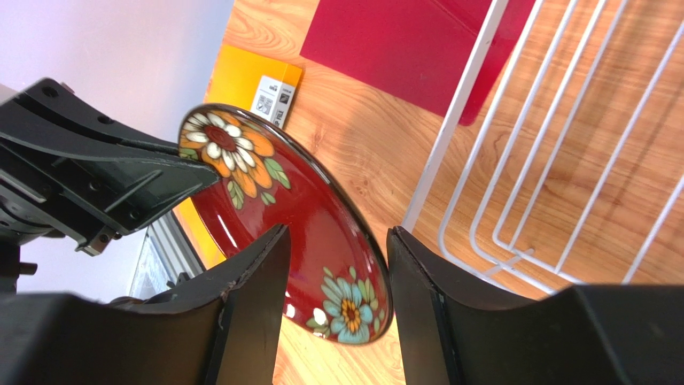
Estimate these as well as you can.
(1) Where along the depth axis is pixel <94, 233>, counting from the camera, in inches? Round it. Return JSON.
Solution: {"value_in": 9}
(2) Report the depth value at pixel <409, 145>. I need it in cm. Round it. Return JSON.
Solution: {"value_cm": 32}
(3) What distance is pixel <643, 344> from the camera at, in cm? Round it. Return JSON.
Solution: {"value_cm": 3}
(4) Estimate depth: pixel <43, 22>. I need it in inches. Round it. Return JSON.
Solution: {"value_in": 20}
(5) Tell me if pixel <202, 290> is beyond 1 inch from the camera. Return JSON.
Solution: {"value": true}
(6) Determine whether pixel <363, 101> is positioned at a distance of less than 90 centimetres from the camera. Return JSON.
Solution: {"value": true}
